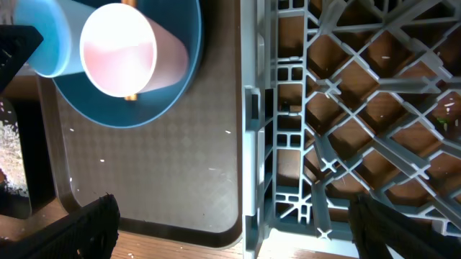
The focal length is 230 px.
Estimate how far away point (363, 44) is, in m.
0.215
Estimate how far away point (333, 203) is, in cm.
24.3
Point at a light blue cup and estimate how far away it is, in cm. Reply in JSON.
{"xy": [58, 16], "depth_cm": 20.4}
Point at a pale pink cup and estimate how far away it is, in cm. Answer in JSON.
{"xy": [133, 55], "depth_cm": 24.7}
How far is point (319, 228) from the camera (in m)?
0.170
